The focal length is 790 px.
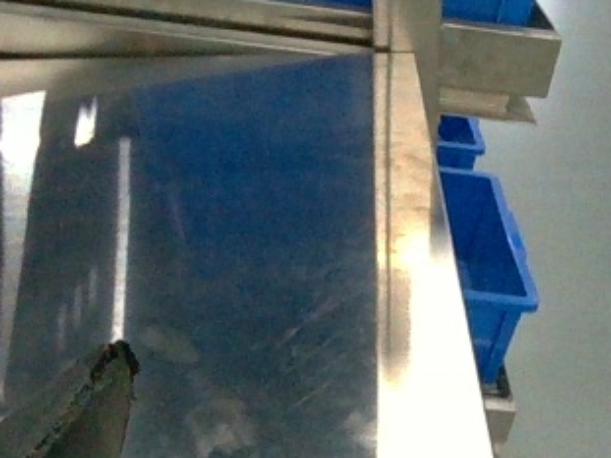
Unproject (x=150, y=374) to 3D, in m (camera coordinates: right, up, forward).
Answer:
(-0.076, -0.072, 0.401)

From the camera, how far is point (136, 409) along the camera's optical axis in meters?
0.382

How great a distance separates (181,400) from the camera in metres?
0.385

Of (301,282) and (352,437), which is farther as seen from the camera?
(301,282)

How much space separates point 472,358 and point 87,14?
55.6 cm

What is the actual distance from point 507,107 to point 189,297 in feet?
1.761

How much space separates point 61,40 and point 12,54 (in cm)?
5.3

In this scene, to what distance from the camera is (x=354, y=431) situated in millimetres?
363

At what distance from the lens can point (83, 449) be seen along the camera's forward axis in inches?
3.67

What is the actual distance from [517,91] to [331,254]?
42.8 centimetres

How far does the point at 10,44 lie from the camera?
0.778 metres

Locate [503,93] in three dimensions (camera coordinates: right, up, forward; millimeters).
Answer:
(211, 145, 819)

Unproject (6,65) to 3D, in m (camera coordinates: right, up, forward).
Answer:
(-0.282, 0.155, 0.761)

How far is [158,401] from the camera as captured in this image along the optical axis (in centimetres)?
38.5

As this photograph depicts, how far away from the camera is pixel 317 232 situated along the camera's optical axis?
0.500 meters

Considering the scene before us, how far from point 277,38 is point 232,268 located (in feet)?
1.218

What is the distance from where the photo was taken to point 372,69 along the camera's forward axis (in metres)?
0.718

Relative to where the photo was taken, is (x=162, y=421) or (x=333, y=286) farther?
(x=333, y=286)

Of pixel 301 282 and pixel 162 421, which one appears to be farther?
pixel 301 282

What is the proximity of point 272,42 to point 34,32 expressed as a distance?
8.96 inches

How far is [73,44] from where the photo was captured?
776mm
